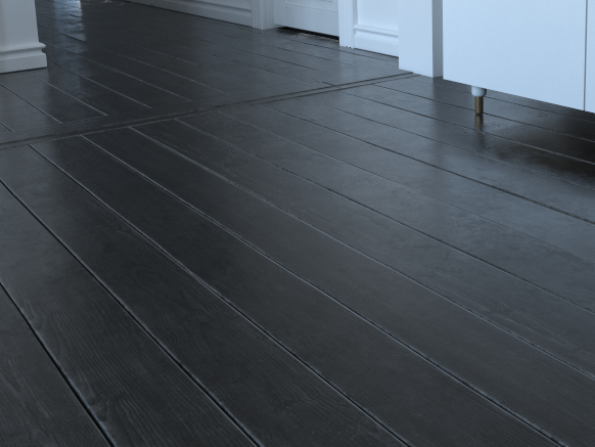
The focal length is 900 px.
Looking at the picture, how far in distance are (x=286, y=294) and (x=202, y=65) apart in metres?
2.50

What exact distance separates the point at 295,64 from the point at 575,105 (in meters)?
1.71

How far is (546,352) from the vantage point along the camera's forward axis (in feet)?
5.08

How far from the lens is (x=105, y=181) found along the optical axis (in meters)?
2.51

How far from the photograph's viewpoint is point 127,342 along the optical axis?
1626 mm

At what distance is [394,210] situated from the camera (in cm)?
220

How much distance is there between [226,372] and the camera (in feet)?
4.97

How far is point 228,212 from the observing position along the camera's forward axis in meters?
2.23

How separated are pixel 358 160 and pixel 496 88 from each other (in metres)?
0.56

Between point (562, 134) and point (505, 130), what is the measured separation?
0.57 feet

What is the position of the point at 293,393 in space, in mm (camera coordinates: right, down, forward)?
(-7, 259, 1451)

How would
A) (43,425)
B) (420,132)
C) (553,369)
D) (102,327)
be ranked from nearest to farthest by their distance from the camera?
(43,425) < (553,369) < (102,327) < (420,132)

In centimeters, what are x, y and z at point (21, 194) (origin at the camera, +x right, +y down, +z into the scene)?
(-75, -8, 243)

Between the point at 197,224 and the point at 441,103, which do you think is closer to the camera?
the point at 197,224

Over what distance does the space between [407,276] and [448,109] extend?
140 centimetres

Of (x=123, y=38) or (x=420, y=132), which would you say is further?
(x=123, y=38)

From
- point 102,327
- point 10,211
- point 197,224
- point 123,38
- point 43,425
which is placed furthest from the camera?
point 123,38

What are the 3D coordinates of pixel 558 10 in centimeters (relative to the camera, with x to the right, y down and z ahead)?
(74, -60, 253)

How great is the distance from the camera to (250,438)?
4.44 feet

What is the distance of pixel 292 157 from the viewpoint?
8.73ft

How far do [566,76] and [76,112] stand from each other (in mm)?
1774

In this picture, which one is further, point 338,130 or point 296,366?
point 338,130

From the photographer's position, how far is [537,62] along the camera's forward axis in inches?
104
